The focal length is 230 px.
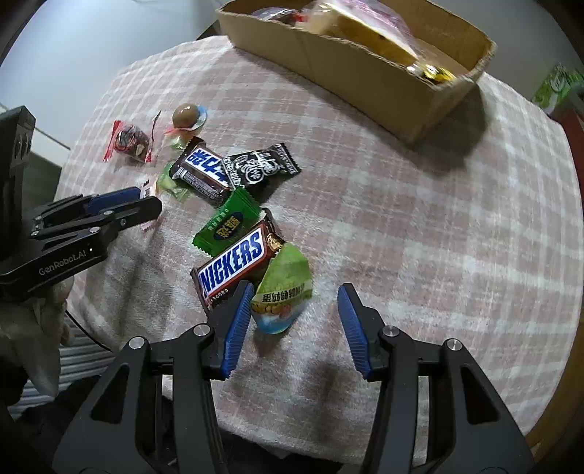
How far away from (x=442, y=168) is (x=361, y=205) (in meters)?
0.07

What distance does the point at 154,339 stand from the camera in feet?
0.47

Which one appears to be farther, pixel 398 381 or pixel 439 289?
pixel 439 289

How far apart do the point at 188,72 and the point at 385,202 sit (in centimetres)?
27.3

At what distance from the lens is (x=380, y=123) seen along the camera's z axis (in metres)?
0.14

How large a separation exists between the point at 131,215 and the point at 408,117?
19.7 cm

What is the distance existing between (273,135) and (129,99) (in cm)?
27.3

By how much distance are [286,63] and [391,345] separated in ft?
0.74

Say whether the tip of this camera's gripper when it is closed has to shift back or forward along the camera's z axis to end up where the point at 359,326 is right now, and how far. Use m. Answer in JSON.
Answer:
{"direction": "back", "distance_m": 0.052}

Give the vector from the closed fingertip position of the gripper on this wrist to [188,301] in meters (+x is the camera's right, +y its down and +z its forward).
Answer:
(-0.076, 0.014, 0.015)

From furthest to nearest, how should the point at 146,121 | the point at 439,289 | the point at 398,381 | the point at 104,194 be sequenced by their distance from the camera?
the point at 146,121, the point at 104,194, the point at 439,289, the point at 398,381

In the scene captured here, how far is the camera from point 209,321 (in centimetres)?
8.0

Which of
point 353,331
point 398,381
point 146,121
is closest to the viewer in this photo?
point 398,381

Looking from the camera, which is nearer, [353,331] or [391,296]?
[353,331]

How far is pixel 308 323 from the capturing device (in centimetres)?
12.8

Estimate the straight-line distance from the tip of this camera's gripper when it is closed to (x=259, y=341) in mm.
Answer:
41

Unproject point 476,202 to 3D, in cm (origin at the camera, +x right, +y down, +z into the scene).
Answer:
(13.4, -2.0, 12.4)

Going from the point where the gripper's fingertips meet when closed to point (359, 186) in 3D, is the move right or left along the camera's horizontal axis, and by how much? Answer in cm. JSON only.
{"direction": "right", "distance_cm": 4.3}

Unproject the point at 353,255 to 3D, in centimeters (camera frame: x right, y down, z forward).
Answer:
(3.6, 1.5, 13.3)

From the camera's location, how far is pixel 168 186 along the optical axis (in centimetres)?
16.7

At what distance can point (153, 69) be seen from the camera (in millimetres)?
236

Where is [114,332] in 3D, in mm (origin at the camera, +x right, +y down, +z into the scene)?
(-175, 100, 151)

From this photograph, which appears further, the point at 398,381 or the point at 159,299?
the point at 159,299

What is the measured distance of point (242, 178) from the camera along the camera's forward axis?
138 millimetres

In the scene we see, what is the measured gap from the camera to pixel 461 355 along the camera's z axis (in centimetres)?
5.1

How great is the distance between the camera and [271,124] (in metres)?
0.17

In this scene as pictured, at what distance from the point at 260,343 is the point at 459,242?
0.15 meters
